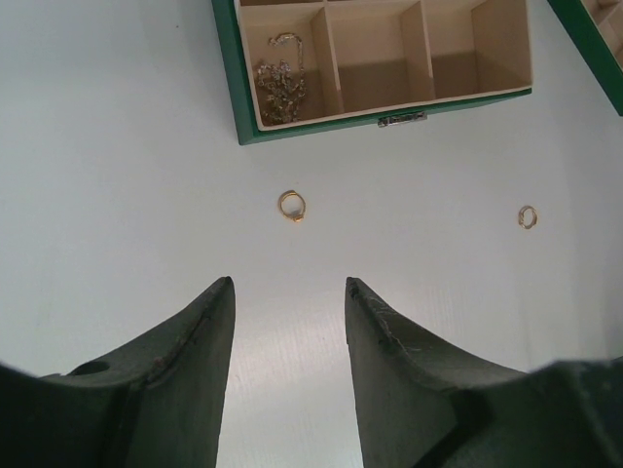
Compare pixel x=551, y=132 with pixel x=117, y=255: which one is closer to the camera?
pixel x=117, y=255
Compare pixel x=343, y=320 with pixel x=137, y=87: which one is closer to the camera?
pixel x=137, y=87
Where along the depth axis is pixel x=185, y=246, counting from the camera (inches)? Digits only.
12.6
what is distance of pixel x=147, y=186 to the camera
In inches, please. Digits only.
12.0
